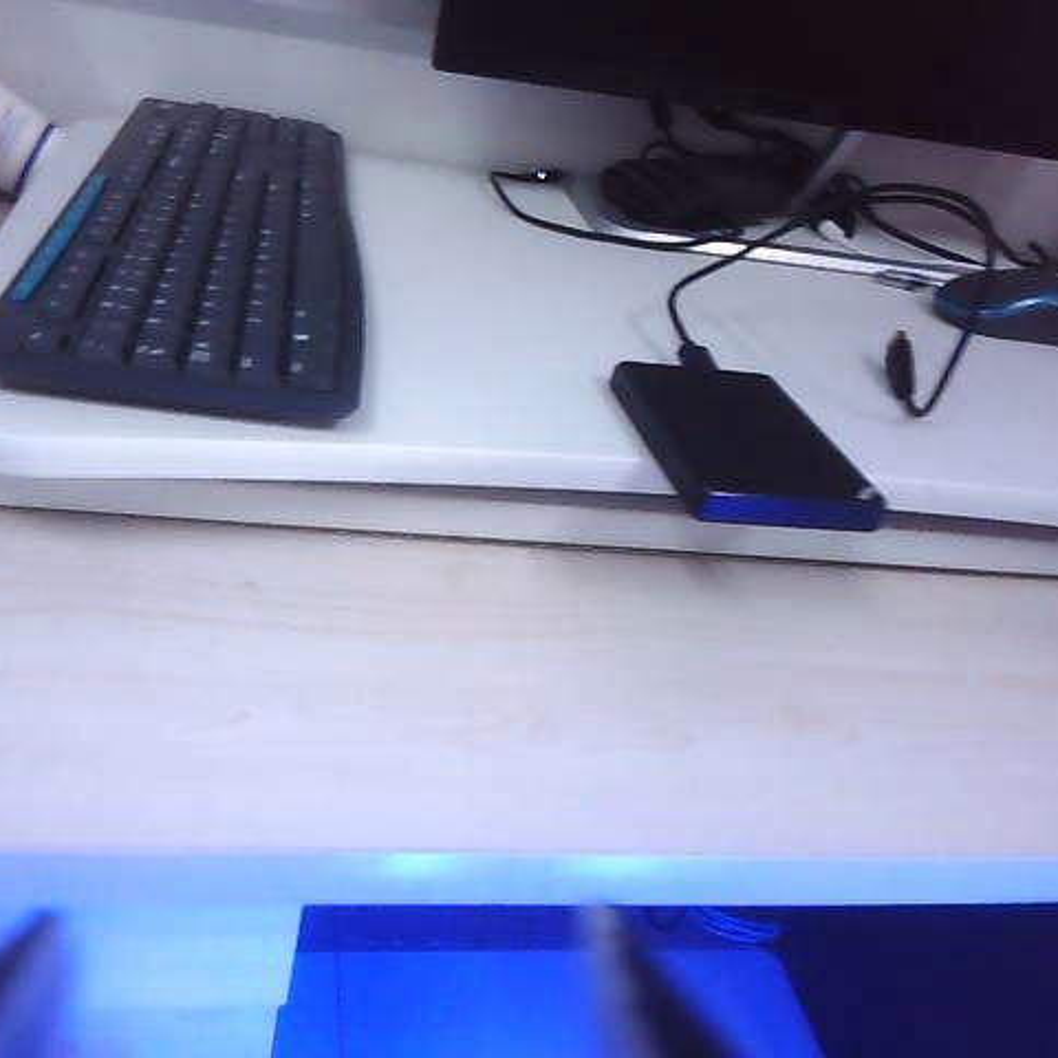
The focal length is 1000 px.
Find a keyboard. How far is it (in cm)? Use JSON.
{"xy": [186, 265], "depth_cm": 48.6}
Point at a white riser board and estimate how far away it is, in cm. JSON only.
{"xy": [470, 355], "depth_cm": 49.6}
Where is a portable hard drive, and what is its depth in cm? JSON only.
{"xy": [746, 441], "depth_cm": 43.1}
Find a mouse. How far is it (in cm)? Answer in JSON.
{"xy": [1015, 300], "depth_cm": 65.1}
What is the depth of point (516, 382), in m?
0.479
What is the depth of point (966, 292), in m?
0.681
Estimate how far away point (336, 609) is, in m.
0.397
